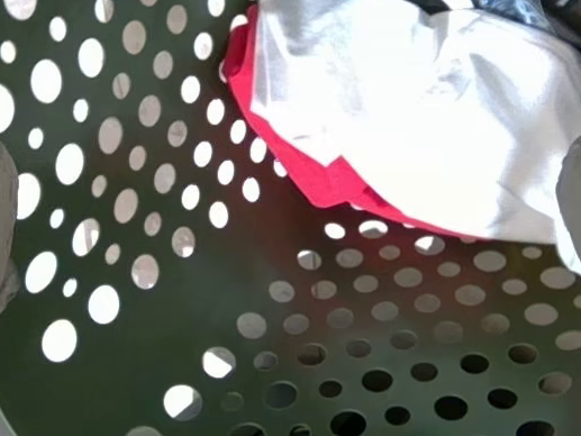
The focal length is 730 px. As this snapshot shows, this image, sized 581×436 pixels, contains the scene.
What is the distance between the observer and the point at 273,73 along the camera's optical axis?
1.215 feet

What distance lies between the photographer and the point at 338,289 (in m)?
0.412

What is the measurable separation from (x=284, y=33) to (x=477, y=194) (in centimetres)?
12.2

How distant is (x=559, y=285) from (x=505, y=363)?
0.205 feet

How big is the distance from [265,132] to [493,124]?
5.34 inches

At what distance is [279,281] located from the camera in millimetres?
414

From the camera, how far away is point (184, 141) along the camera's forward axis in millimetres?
384

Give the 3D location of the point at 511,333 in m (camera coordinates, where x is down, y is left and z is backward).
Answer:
(0.056, -0.109, -0.371)

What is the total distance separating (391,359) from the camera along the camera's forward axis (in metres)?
0.368

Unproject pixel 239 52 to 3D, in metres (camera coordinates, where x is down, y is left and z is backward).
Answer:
(-0.091, 0.029, -0.391)

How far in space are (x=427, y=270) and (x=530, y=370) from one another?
0.086 meters

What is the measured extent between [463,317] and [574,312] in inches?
2.11

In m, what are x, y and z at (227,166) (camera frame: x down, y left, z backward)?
(-0.030, 0.037, -0.412)

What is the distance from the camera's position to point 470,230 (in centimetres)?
37.3

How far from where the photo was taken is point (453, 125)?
33.5cm

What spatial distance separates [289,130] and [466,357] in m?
0.146

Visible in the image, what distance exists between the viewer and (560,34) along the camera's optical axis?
29.6 centimetres

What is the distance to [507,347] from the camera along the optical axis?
36.3 cm
